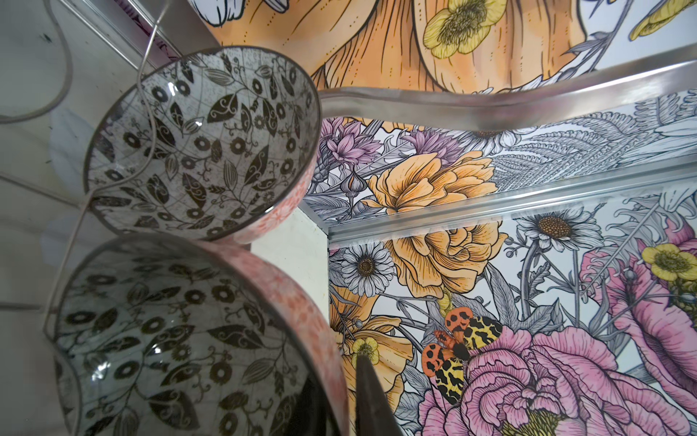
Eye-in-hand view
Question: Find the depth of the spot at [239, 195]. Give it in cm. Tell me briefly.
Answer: Depth: 16.1 cm.

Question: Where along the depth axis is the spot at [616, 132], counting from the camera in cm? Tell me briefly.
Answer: Around 34.8 cm.

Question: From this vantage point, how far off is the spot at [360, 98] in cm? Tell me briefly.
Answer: Close to 17.3 cm.

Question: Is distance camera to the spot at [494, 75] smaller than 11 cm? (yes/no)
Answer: No

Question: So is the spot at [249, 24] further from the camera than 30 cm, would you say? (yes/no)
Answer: No

